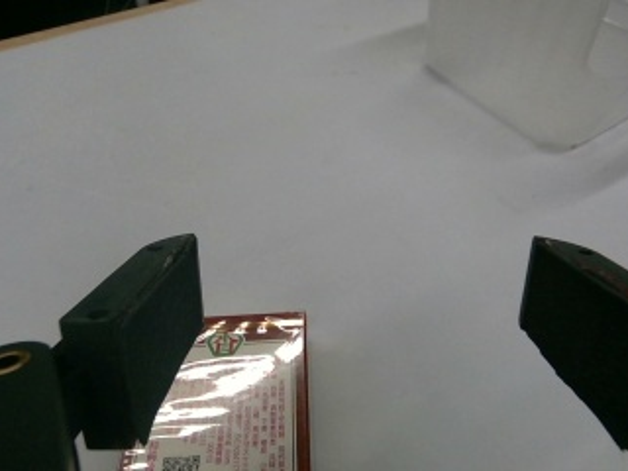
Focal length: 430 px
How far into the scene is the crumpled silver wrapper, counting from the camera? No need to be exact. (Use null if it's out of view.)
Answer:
null
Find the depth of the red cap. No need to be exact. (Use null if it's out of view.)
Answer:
null
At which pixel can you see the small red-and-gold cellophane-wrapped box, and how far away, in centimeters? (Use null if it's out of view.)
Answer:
(x=230, y=393), 14 centimeters
